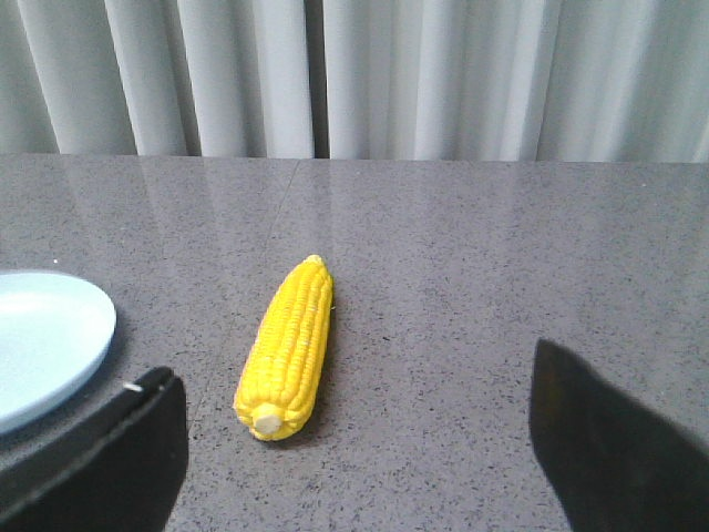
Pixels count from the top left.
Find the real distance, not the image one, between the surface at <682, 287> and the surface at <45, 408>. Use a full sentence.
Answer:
The surface at <682, 287> and the surface at <45, 408> are 20 inches apart.
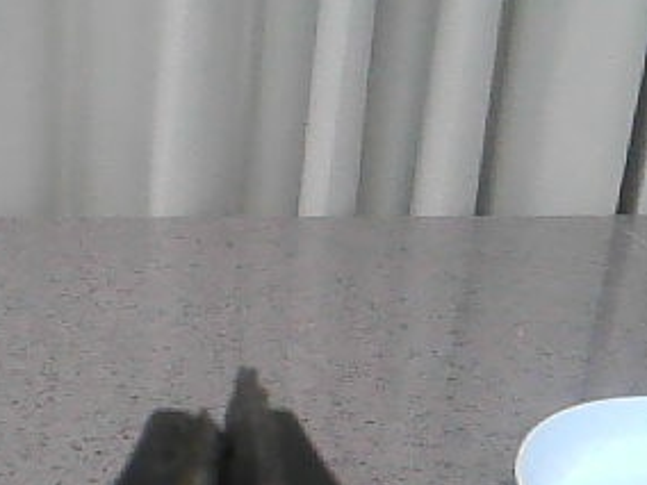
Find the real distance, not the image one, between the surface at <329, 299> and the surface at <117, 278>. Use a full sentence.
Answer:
The surface at <329, 299> and the surface at <117, 278> are 5 inches apart.
